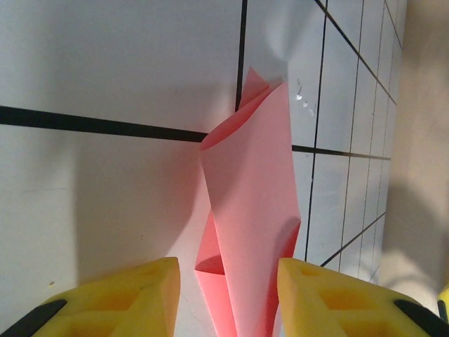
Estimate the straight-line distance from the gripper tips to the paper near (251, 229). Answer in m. 0.039 meters
